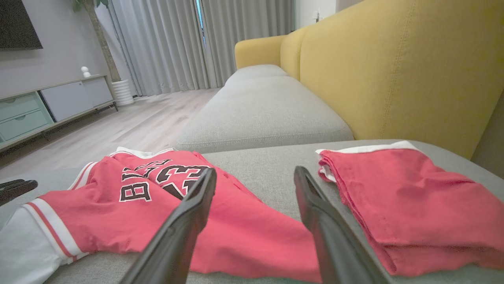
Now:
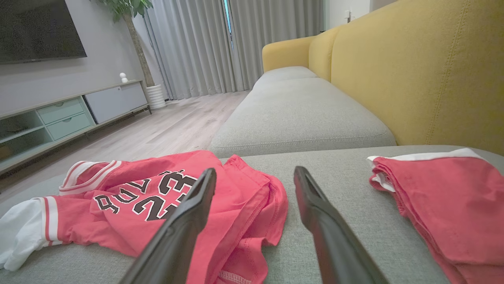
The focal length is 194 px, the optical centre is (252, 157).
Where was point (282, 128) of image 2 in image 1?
[248, 125]
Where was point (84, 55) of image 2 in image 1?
[39, 46]
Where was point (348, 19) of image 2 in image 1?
[316, 20]
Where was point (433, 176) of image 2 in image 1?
[371, 166]
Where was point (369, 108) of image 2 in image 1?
[332, 105]
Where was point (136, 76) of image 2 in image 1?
[100, 71]
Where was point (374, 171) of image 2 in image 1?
[320, 163]
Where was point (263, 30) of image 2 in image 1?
[235, 27]
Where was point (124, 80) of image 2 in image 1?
[86, 75]
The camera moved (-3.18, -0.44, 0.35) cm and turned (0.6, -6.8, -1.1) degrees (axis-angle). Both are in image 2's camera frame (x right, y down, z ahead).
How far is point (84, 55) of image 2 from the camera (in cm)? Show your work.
In image 1: (39, 46)
Lens distortion: too large to triangulate
Depth ≈ 215.2 cm
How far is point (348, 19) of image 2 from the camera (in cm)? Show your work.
In image 1: (316, 20)
Lens distortion: small
With the camera's turn undone = (316, 20) rotated by (-0.6, 6.8, 1.1) degrees = (345, 18)
Parallax in x = 345 − 348 = -3 px, too small to triangulate
Depth ≈ 181.0 cm
